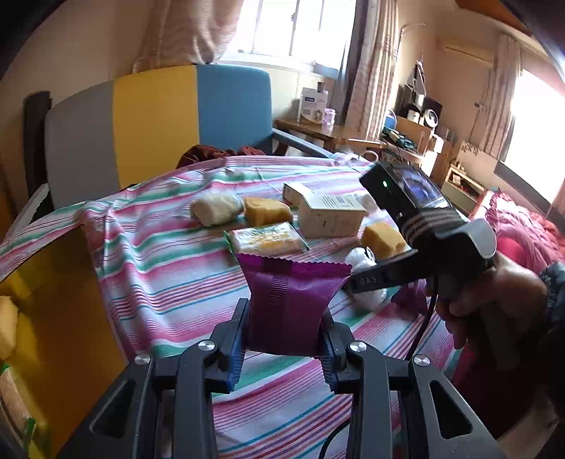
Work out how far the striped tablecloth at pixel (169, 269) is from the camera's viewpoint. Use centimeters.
Looks like 24.1 centimeters.

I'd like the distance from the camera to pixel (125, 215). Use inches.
Roughly 12.5 inches.

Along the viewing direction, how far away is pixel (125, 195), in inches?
Estimated at 16.3 inches.

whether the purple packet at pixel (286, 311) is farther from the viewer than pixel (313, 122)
nope

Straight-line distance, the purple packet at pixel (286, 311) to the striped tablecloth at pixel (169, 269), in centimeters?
Best guess: 20.3 centimeters.

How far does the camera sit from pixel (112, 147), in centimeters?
I'd say 61.2 centimeters.

